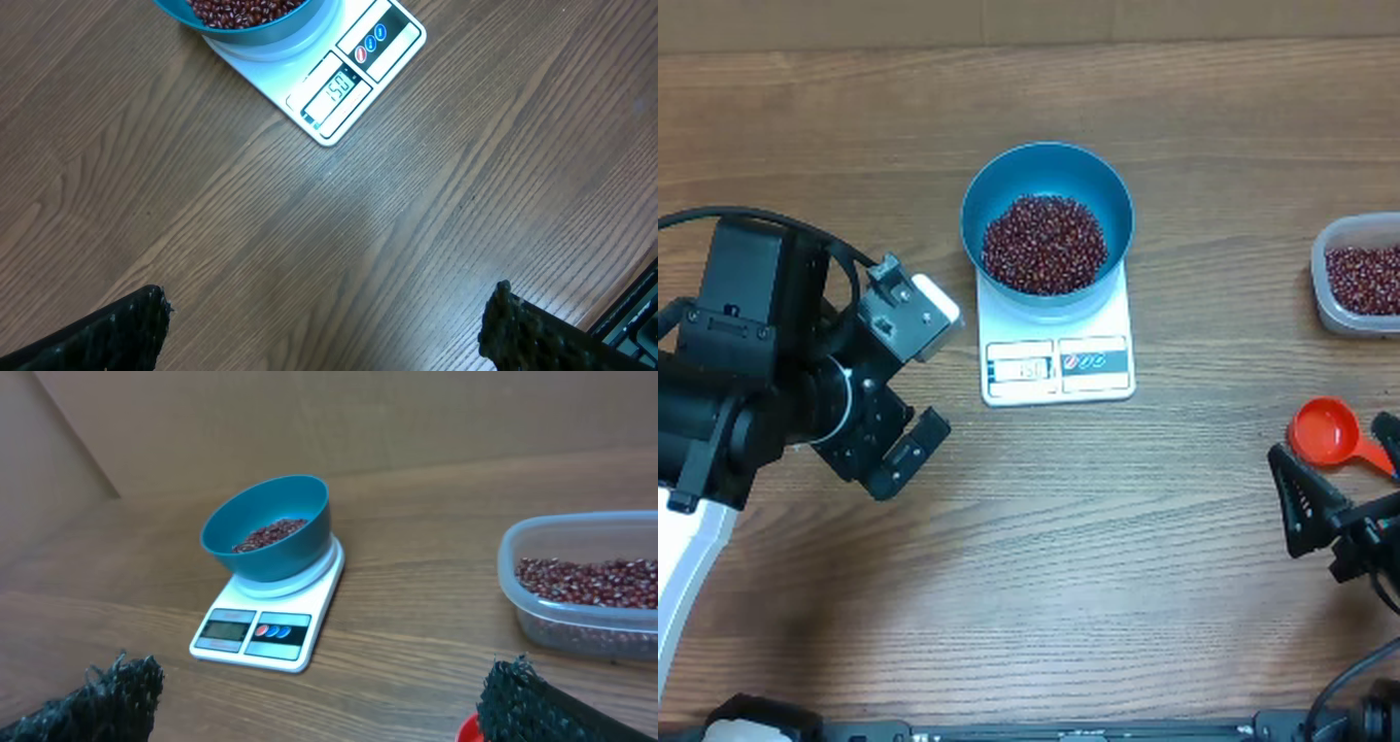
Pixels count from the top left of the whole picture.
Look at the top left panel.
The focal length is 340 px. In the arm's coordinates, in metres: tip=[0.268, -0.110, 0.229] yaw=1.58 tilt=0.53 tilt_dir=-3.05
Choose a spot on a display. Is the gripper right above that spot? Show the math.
Display: at (339, 88)
Going straight down, the gripper lands at: (340, 237)
Error right in the picture ≈ -0.002 m
Error up in the picture ≈ 0.143 m
Picture right, in the arm's axes = (cos(yaw), sin(yaw)) = (cos(1.58), sin(1.58)) = (-0.009, 1.000)
Picture up, in the arm's axes = (-sin(yaw), cos(yaw)) = (-1.000, -0.009)
Move = error right · picture right + error up · picture up = -0.002 · (-0.009, 1.000) + 0.143 · (-1.000, -0.009) = (-0.143, -0.003) m
New position = tip + move = (0.268, -0.110) + (-0.143, -0.003) = (0.125, -0.113) m
Length of the move = √((-0.143)² + (-0.003)²) = 0.143 m
Lined up (within 0.02 m)? 0.143 ≥ 0.02, so no
